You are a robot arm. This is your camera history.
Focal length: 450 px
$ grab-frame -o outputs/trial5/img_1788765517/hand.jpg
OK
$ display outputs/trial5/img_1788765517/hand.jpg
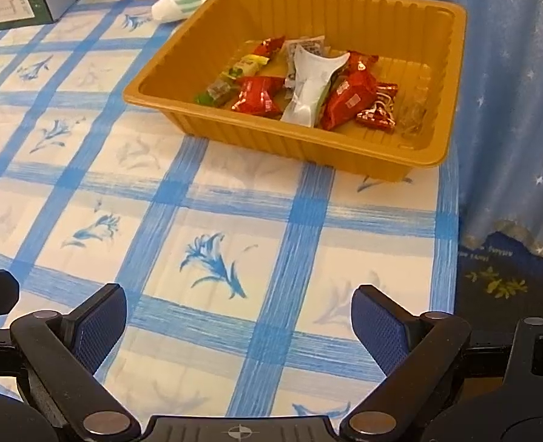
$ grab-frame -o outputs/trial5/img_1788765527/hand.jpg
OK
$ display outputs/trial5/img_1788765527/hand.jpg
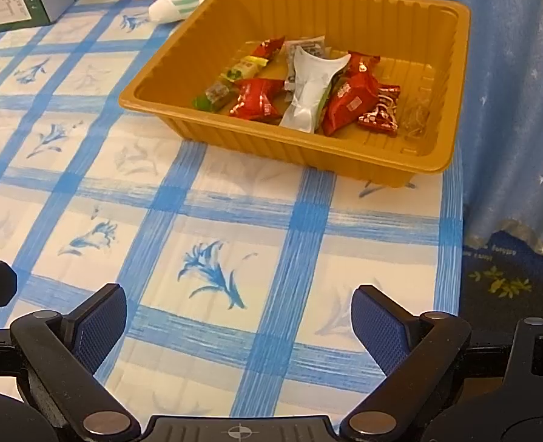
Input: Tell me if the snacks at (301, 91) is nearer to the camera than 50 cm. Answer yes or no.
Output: yes
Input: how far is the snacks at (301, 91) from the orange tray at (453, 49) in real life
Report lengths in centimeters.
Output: 14.0 cm
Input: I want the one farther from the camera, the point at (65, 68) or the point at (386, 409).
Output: the point at (65, 68)
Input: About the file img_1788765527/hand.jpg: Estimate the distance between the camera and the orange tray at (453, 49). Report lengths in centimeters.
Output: 34.3 cm
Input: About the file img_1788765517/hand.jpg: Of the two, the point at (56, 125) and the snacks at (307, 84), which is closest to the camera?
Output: the snacks at (307, 84)
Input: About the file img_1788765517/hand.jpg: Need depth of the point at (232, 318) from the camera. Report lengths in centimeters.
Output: 32.4 cm
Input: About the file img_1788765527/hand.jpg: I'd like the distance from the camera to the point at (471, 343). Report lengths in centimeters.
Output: 8.5 cm
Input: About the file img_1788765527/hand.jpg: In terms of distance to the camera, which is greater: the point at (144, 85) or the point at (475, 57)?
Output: the point at (475, 57)
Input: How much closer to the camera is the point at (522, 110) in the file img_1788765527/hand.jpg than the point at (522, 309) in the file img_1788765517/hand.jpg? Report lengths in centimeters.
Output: 30.5 cm
